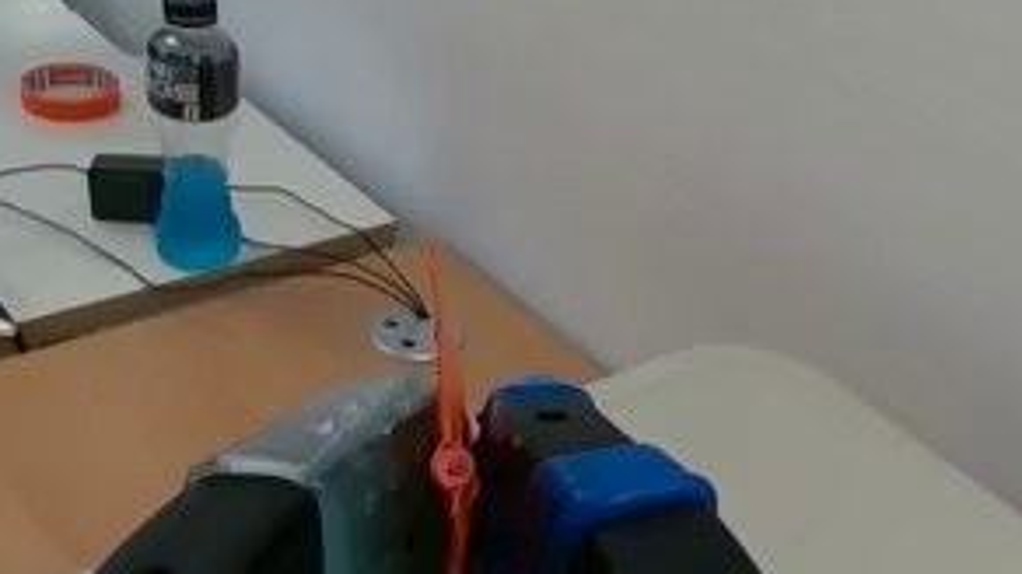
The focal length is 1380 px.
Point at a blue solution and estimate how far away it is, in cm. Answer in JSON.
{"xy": [197, 232], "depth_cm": 113.6}
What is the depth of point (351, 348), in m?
1.091
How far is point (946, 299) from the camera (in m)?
0.822
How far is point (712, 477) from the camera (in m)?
0.657
